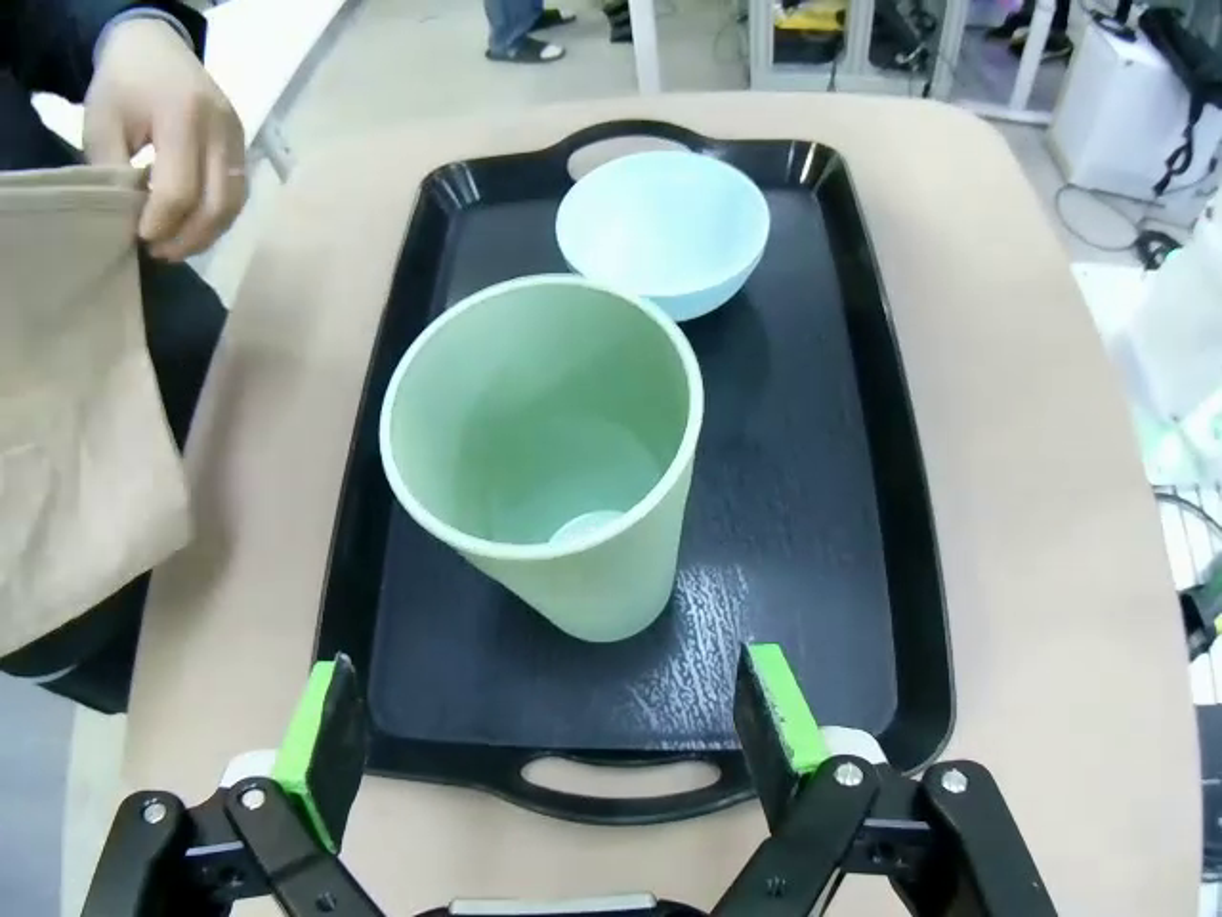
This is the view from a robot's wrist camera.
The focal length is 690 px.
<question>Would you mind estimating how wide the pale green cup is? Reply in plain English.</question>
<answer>Approximately 8.5cm.</answer>
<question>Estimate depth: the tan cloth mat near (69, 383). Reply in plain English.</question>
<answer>Somewhere near 25.3cm.</answer>
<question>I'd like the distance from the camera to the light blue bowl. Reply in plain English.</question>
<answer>37.7cm.</answer>
